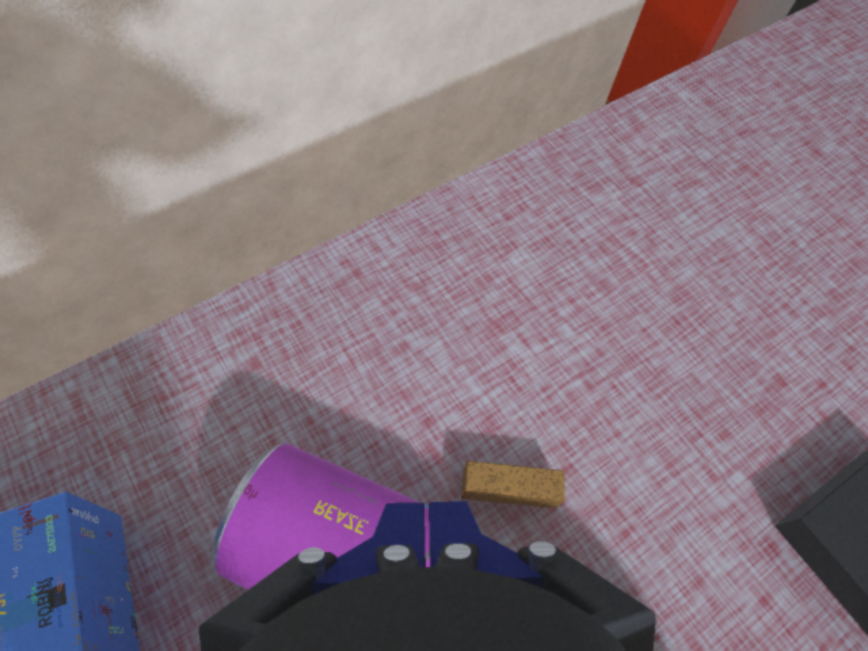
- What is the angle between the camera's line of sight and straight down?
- ~28°
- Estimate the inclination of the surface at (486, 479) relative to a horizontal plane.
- ~0°
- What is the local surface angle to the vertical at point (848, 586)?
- ~0°
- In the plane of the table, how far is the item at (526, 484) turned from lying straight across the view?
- ~5°
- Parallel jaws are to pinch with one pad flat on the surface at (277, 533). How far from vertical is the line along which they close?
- ~15°
